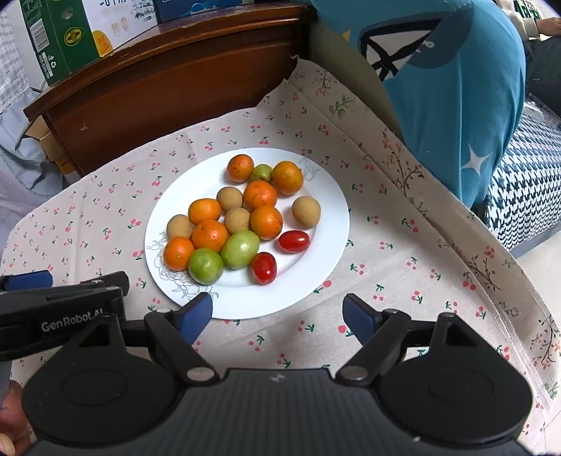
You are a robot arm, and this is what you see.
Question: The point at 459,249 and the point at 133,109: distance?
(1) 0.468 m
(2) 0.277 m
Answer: 1

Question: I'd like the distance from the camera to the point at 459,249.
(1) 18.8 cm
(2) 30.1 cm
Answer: 1

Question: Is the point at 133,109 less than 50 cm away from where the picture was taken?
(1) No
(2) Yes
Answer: 2

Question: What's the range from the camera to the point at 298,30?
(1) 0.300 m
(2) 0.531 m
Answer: 1

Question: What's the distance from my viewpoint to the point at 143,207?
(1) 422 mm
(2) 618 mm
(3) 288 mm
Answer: 3

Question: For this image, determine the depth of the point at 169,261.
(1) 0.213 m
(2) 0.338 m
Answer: 1

